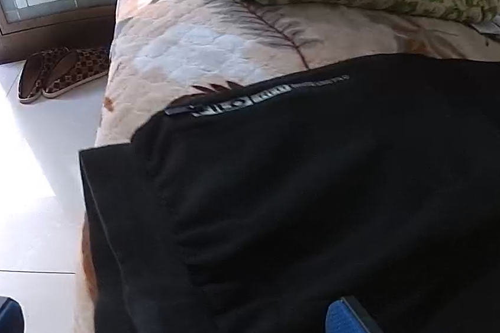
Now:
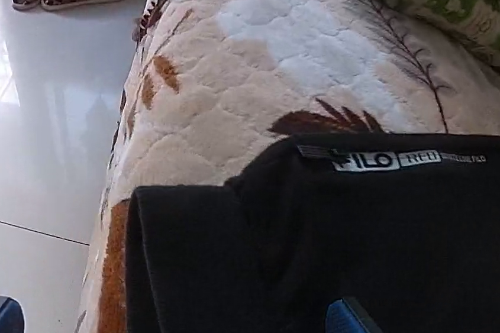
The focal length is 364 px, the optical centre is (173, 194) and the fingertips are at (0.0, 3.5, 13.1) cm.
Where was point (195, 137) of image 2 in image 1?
[121, 131]
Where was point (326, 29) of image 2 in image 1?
[204, 41]
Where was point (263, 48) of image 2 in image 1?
[160, 69]
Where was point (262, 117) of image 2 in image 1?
[158, 108]
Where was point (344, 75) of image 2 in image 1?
[214, 65]
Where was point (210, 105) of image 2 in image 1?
[129, 112]
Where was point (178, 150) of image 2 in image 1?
[113, 139]
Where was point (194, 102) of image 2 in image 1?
[120, 113]
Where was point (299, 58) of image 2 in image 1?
[182, 67]
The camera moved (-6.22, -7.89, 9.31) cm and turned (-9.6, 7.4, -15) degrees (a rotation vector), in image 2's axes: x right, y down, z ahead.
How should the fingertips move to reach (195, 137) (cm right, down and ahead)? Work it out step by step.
In image 1: (121, 131)
Lens distortion: small
Without the rotation = (121, 131) rotated by (9.6, -7.4, 15) degrees = (97, 45)
Shift in x = 97 - 195 = -98 px
Pixels from centre = 97 - 173 = -76 px
Depth = (focal length · move right - pixels from centre · move ahead) / shift = (364 · (-6.22) - (-76) · 9.31) / (-98) = (-2264.08 - (-707.56)) / (-98) = -1556.52 / (-98) = 15.9 cm
Right of the camera = (x - centre x) · depth / focal length = (195 - 173) · 15.9 / 364 = 1.0 cm
Down from the camera = (y - centre y) · depth / focal length = (137 - 194) · 15.9 / 364 = -2.5 cm
From the fingertips = (right, down, depth) - fingertips = (1.0, -2.5, 15.9) - (0.0, 3.5, 13.1) = (1.0, -6.0, 2.8) cm
If I closed now, would that point be between the fingertips? no
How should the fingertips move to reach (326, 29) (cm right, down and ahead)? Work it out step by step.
In image 1: (204, 41)
Lens distortion: too large to triangulate
Depth ≈ 19.2 cm
Right of the camera ≈ 9.4 cm
Down from the camera ≈ -10.1 cm
From the fingertips = (right, down, depth) - fingertips = (9.4, -10.1, 19.2) - (0.0, 3.5, 13.1) = (9.4, -13.6, 6.1) cm
If I closed now, would that point be between the fingertips? no
